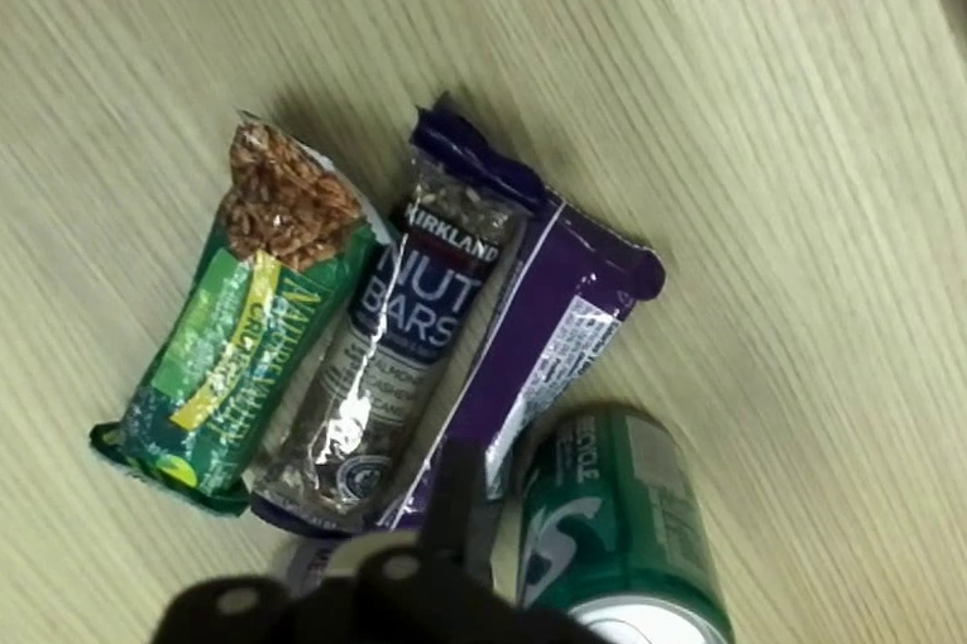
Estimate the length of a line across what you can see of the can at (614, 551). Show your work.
Actual size ≈ 5.2 cm
Edge pixels: (518, 579), (702, 527)
Size in pixels = √((702 − 518)² + (579 − 527)²) = 191 px
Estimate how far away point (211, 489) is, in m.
0.291
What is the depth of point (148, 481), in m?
0.296
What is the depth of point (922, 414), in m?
0.309
